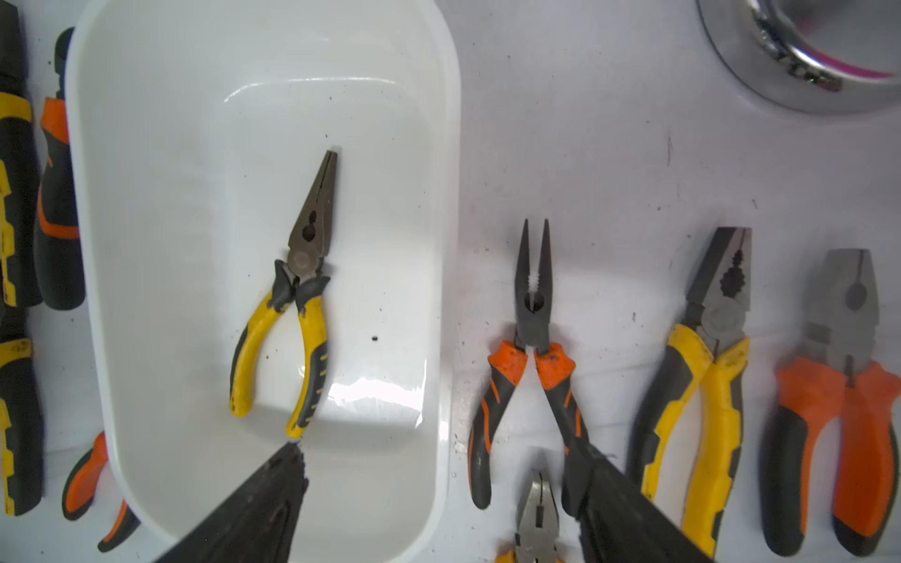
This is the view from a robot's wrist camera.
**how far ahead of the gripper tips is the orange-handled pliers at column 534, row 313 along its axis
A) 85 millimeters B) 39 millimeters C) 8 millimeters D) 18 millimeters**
A) 85 millimeters

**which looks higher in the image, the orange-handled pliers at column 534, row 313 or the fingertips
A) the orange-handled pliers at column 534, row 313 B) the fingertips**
A) the orange-handled pliers at column 534, row 313

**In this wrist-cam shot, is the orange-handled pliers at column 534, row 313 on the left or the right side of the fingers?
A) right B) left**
A) right

